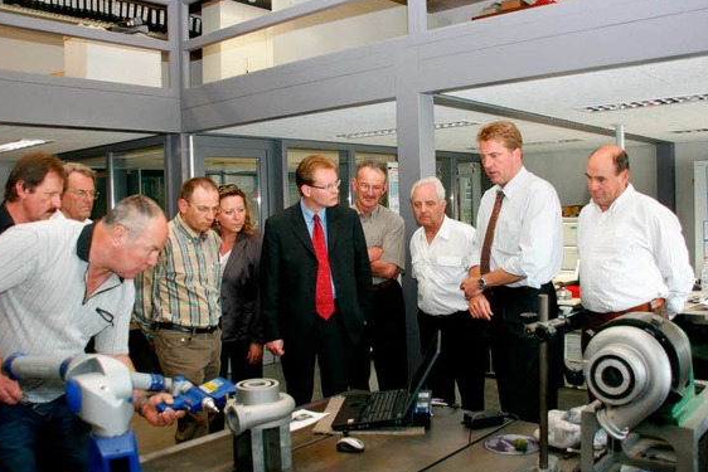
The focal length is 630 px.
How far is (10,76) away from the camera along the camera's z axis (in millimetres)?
3633

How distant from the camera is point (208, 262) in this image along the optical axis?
302 cm

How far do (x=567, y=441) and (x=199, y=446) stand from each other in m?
1.03

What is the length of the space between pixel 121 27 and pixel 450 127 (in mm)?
2543

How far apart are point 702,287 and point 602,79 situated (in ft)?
8.76

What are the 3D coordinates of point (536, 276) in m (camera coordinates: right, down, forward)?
(0.75, 0.17, 2.60)

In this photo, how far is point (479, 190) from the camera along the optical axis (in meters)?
7.84

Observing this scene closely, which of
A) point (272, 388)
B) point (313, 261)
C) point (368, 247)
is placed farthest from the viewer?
point (368, 247)

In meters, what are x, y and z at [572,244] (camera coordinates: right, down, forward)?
(1.95, 0.08, 5.62)

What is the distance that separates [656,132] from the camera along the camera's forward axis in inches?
218

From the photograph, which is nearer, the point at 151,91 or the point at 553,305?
the point at 553,305

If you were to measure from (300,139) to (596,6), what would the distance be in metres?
3.21

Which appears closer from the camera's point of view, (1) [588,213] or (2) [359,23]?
(1) [588,213]

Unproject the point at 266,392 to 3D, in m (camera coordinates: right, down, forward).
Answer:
(-0.23, 0.40, 1.64)

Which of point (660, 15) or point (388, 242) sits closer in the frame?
point (660, 15)

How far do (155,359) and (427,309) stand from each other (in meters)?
1.56

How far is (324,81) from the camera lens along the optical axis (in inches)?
140

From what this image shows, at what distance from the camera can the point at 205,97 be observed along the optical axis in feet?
14.1

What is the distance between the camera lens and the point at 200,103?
432 centimetres

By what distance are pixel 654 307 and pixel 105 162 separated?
4.59m

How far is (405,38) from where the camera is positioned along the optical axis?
3.18 metres

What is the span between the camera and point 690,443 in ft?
4.60

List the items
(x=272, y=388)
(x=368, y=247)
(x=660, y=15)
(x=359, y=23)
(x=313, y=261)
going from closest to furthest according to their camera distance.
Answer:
(x=272, y=388) < (x=660, y=15) < (x=313, y=261) < (x=368, y=247) < (x=359, y=23)
